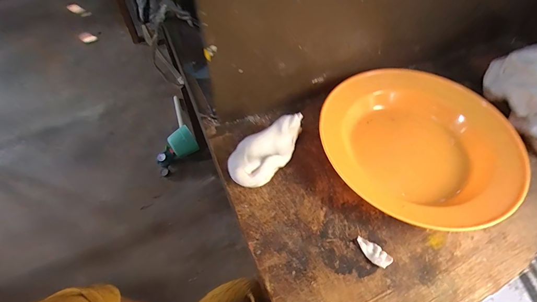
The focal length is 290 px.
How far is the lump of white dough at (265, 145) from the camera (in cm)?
33.1
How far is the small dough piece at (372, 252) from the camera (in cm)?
28.5
